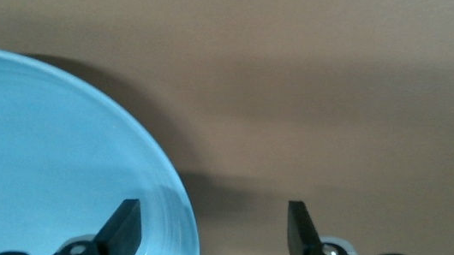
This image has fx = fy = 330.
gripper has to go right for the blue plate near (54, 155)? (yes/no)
No
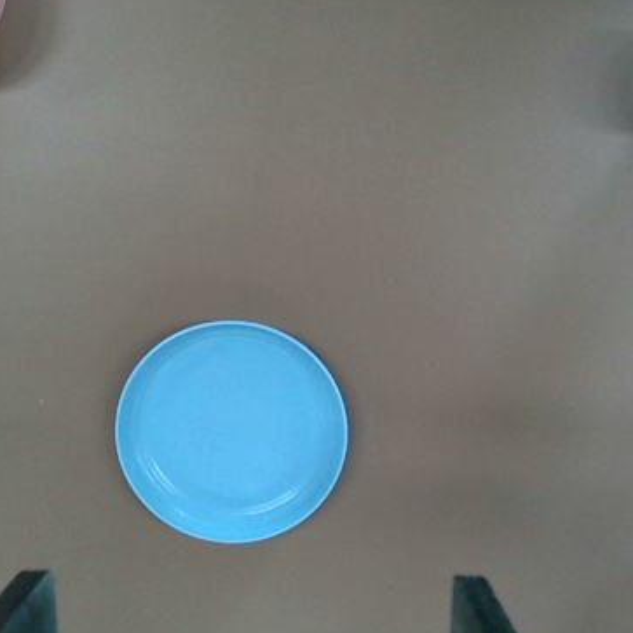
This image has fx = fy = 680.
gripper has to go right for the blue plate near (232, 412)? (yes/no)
No
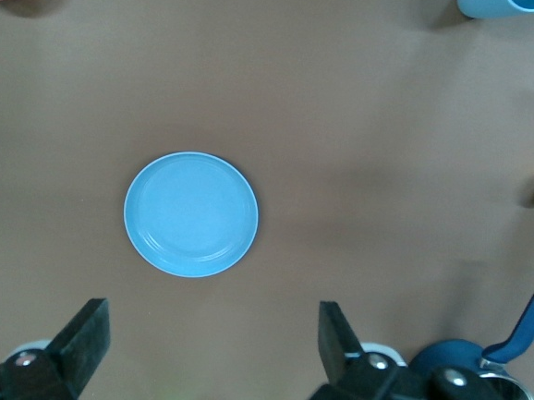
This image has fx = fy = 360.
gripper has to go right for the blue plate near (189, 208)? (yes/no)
No
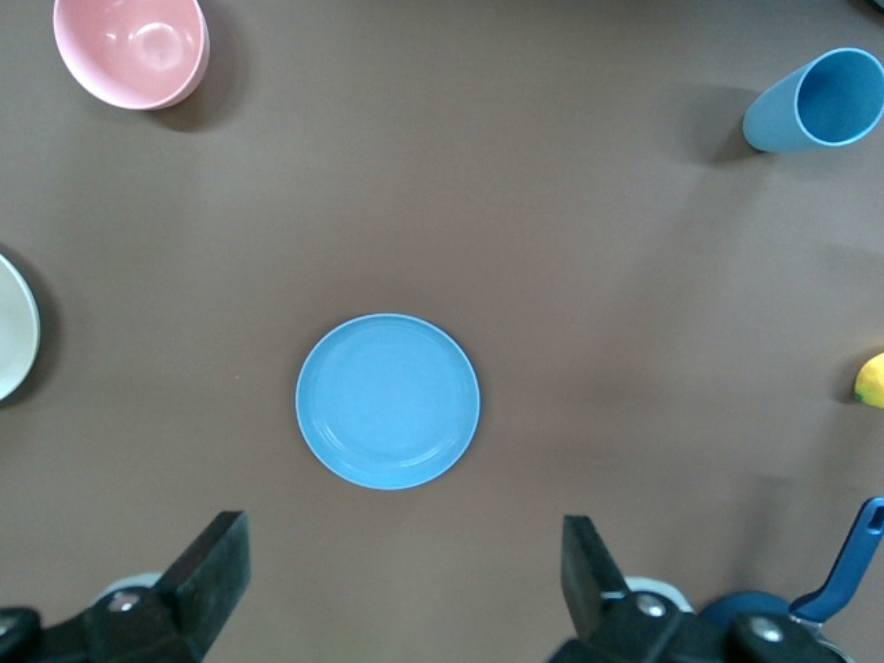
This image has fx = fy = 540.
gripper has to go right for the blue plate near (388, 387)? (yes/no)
No
